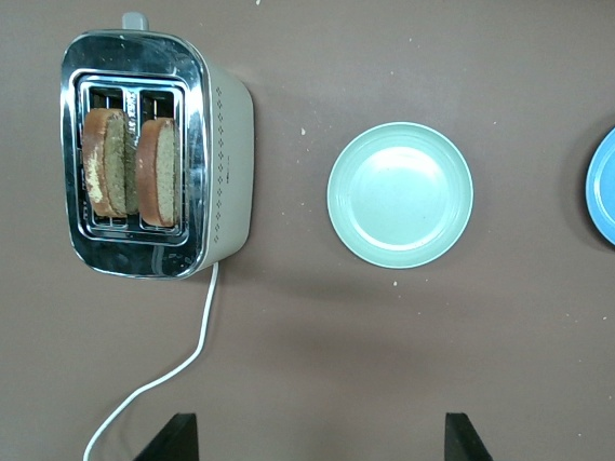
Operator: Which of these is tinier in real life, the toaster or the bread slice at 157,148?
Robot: The bread slice.
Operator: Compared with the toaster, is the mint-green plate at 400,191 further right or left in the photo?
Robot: Right.
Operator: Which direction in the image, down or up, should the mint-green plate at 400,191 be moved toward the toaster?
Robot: Up.
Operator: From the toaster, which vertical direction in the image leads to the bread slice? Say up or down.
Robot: Down.
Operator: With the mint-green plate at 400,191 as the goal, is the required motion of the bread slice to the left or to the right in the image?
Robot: Right.
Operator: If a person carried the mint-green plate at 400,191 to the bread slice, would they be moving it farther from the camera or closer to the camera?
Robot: Closer.
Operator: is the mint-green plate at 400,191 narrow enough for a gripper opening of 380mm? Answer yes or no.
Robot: Yes.
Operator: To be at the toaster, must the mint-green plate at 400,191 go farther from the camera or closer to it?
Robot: Closer.
